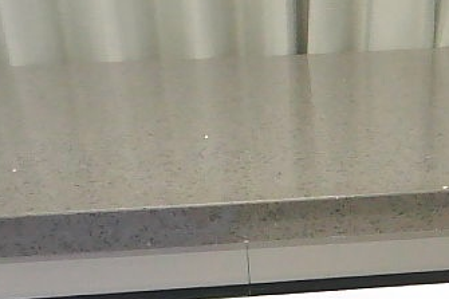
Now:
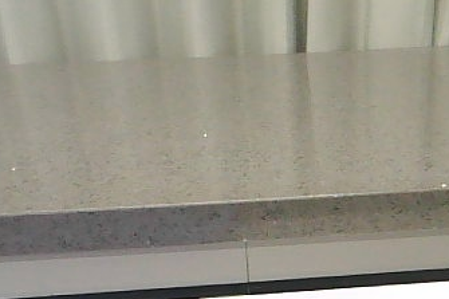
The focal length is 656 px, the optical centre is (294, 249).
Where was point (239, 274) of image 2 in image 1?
[240, 275]
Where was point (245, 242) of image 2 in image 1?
[247, 243]
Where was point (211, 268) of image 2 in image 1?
[212, 270]
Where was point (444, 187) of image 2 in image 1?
[445, 188]
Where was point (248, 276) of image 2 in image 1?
[249, 278]
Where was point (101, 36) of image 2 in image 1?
[102, 38]
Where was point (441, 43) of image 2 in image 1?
[442, 44]
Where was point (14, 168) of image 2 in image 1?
[14, 169]
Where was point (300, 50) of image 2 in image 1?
[301, 51]
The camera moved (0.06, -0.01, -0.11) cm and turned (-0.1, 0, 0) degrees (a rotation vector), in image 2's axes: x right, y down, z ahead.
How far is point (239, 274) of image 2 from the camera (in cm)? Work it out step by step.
Same point in image 1: (240, 275)
Lens distortion: small
Corrected for the turn = (240, 275) rotated by (0.1, 0, 0) degrees = (240, 274)
Shift in x = 240 - 239 = 1 px, too small to triangulate
Estimated depth ≈ 61.0 cm
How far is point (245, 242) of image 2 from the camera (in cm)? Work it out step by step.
Same point in image 1: (247, 243)
Lens distortion: small
Corrected for the turn = (247, 243) rotated by (0.1, 0, 0) degrees = (247, 242)
Shift in x = 247 - 245 = 2 px, too small to triangulate
Estimated depth ≈ 59.0 cm
